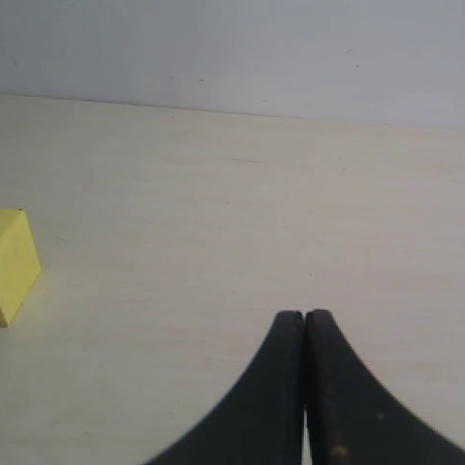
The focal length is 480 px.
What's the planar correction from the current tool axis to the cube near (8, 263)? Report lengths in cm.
Move the gripper 18.6 centimeters to the left and 6.5 centimeters down.
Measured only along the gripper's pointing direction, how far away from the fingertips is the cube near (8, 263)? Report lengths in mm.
The cube near (8, 263) is 180 millimeters ahead.
